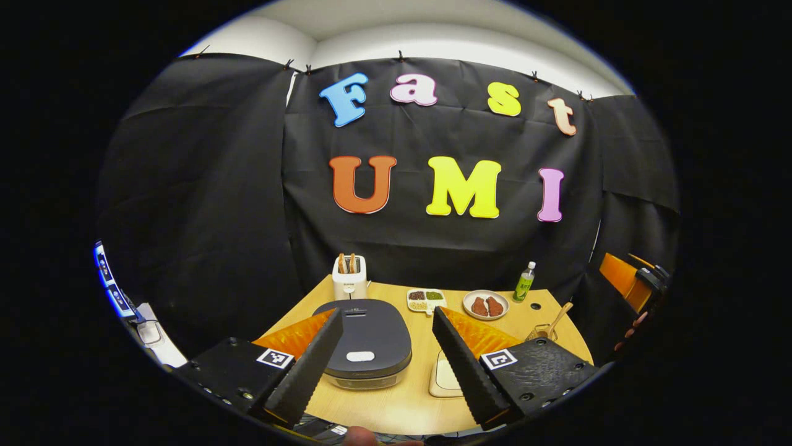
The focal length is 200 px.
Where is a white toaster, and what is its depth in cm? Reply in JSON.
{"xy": [349, 282], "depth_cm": 60.8}
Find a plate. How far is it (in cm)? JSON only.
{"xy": [486, 305], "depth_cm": 67.6}
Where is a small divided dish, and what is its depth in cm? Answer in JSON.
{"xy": [426, 300], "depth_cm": 73.0}
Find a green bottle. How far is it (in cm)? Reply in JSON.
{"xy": [524, 282], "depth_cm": 65.0}
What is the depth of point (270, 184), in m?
0.817
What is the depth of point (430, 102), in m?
0.752
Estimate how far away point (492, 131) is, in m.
0.748
